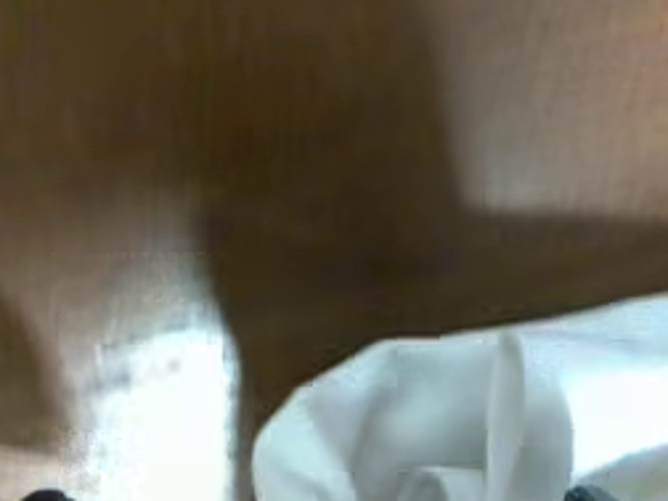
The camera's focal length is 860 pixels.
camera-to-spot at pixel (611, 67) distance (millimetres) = 100
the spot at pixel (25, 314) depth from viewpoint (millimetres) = 98
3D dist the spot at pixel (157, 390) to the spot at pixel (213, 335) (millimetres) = 10
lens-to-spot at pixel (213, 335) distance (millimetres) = 104
